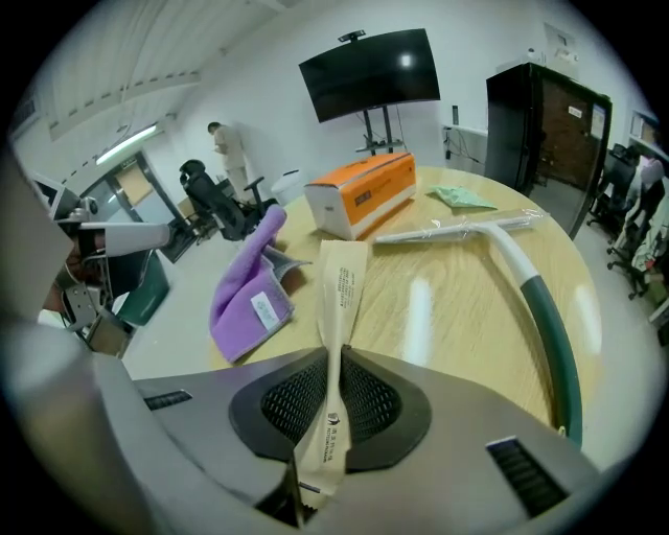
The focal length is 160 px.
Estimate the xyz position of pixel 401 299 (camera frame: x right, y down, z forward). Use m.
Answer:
(0.074, 0.031, 0.154)

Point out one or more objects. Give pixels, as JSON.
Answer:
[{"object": "long paper packet", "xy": [341, 287]}]

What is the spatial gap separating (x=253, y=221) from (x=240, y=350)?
5.606 ft

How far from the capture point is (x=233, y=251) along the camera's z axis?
240.2 centimetres

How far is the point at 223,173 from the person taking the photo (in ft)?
10.485

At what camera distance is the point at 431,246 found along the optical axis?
0.184 m

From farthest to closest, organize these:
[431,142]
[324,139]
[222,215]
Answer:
[324,139] > [431,142] > [222,215]

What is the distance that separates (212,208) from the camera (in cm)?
136.2

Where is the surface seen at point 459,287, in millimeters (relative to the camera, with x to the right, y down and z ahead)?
(138, 19, 140)

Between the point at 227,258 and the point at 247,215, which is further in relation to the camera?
the point at 227,258

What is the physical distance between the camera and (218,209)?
1376 millimetres

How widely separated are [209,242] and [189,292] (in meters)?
1.483

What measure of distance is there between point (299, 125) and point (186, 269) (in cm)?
355.4

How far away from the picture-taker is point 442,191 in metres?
0.240

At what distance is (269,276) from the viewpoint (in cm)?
18.9

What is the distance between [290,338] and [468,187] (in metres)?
0.446

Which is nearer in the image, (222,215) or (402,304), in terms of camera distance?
(402,304)

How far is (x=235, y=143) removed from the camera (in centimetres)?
252.7
